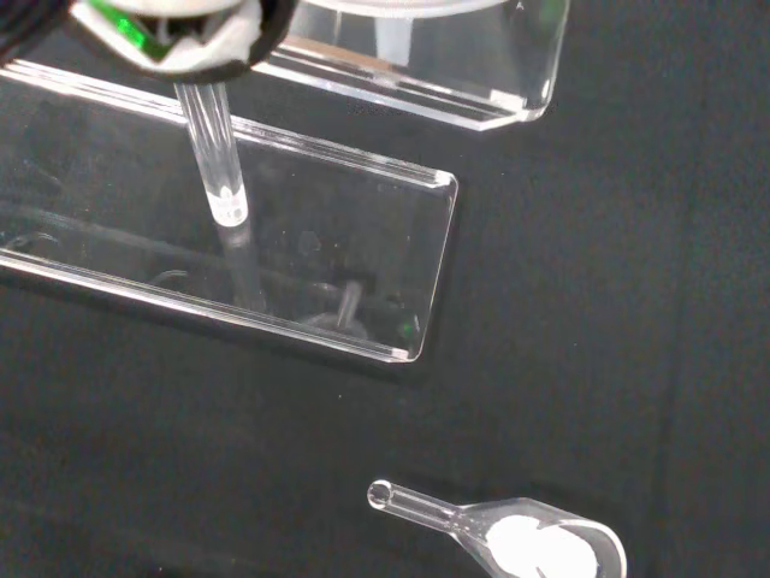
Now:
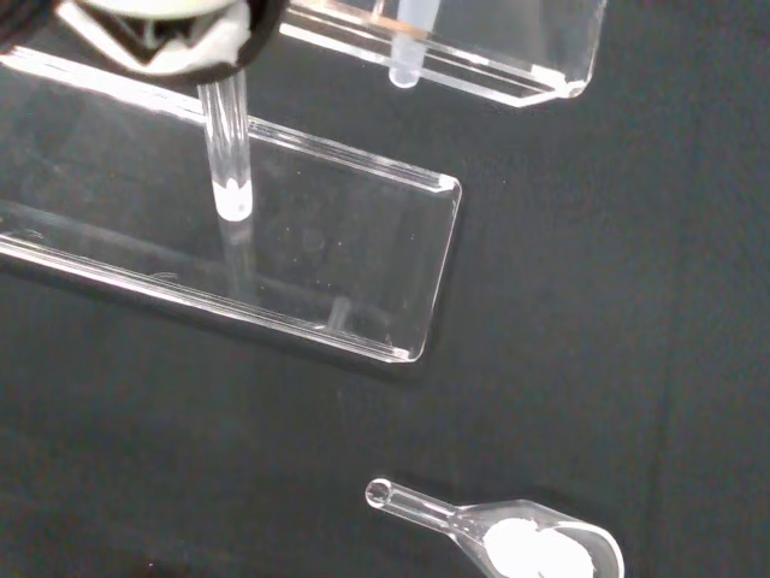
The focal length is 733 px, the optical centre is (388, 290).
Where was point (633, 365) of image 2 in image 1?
[636, 357]
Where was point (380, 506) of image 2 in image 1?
[382, 507]
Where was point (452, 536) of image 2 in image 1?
[454, 535]
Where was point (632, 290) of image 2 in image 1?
[634, 281]
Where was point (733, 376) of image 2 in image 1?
[739, 365]
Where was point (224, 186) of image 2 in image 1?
[217, 192]
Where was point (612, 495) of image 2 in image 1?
[615, 490]
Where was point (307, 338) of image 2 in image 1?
[306, 341]
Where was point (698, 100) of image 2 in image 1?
[703, 80]
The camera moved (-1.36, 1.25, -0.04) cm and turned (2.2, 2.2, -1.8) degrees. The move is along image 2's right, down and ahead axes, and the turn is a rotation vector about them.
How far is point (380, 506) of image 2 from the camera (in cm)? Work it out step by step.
Match in image 1: (382, 507)
Lens distortion: small
Corrected for the turn = (382, 507) rotated by (-2.2, -2.2, 1.8) degrees = (346, 538)
Disparity in x = 346 - 380 = -34 px
Pixels from centre = 346 - 388 = -42 px
Depth = (focal length * move right - pixels from centre * move ahead) / disparity = (733 * (-1.36) - (-42) * (-0.04)) / (-34) = (-996.88 - 1.68) / (-34) = -998.56 / (-34) = 29.4 cm
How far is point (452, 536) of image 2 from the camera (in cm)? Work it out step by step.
Match in image 1: (454, 535)
Lens distortion: small
Corrected for the turn = (454, 535) rotated by (-2.2, -2.2, 1.8) degrees = (418, 568)
Disparity in x = 418 - 452 = -34 px
Pixels from centre = 418 - 388 = 30 px
Depth = (focal length * move right - pixels from centre * move ahead) / disparity = (733 * (-1.36) - 30 * (-0.04)) / (-34) = (-996.88 - (-1.2)) / (-34) = -995.68 / (-34) = 29.3 cm
